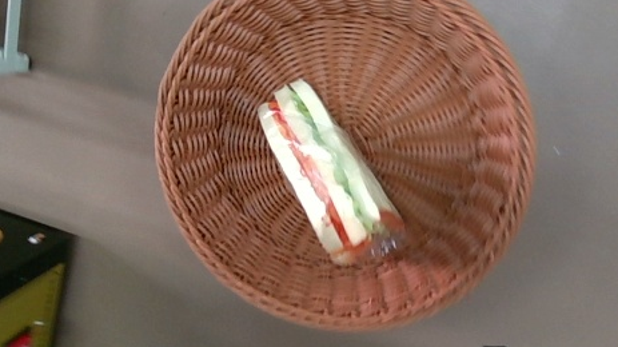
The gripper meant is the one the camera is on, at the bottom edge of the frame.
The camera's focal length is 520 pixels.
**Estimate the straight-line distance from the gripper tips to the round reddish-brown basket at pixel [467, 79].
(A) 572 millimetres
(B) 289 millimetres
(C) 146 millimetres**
B

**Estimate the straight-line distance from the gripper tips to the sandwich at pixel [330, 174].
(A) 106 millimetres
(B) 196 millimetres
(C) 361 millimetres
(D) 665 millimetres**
B

